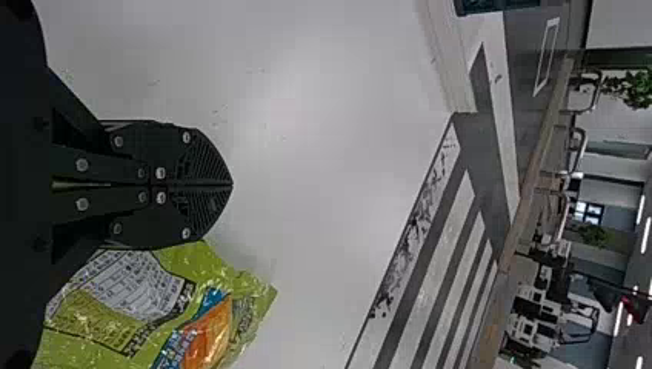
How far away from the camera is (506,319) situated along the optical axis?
6.843m

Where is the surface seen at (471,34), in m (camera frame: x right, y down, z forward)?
(0.263, -0.279, 0.623)

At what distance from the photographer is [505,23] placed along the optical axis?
129.13 inches

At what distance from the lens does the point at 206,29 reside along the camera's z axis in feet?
0.773

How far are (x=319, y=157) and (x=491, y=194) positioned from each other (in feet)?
14.442

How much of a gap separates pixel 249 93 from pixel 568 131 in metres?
9.334

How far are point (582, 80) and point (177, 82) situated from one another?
28.543 feet

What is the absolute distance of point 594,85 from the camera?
6.791 meters

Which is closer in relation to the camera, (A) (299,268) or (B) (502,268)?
(A) (299,268)

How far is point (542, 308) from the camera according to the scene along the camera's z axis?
782.8cm

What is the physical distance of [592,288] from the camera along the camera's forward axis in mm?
5106

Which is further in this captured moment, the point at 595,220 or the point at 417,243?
the point at 595,220

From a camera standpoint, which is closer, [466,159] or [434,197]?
[434,197]

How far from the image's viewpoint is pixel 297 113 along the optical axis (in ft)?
1.052

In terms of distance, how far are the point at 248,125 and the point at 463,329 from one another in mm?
5121

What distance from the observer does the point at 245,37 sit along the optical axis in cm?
26.1

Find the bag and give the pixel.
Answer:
[208,315]

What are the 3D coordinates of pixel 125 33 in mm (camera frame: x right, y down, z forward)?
(-122, -89, 197)
